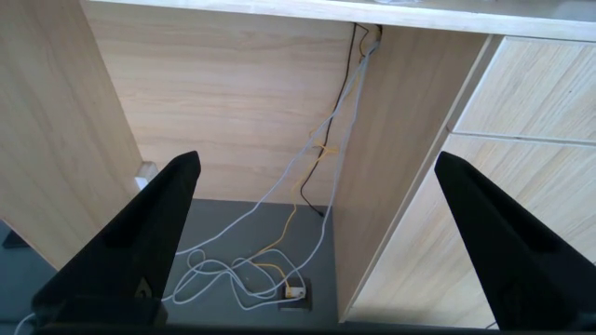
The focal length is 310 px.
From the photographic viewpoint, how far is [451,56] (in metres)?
0.409

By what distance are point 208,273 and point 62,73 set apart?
702mm

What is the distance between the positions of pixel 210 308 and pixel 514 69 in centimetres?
99.2

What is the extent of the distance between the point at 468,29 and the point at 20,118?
0.781m

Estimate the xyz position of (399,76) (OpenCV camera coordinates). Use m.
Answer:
(0.189, -0.190, 0.588)

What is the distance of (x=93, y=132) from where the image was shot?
2.708 ft

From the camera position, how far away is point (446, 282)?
27.97 inches

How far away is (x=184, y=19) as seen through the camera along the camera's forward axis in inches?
29.87

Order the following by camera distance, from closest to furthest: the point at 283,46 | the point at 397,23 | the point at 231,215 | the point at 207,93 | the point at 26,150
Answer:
the point at 397,23
the point at 26,150
the point at 283,46
the point at 207,93
the point at 231,215

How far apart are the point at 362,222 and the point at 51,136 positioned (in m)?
0.741

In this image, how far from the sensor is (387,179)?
0.619 m

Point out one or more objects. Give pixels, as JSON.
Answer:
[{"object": "cables", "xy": [251, 279]}]

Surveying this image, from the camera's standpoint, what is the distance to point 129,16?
757 millimetres

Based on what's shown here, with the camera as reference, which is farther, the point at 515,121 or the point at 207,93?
the point at 207,93

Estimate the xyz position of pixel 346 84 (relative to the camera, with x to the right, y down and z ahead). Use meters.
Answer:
(0.130, -0.256, 0.856)

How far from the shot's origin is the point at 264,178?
114.9 cm

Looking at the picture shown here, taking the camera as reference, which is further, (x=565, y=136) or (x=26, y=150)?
(x=26, y=150)

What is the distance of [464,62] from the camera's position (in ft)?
1.232
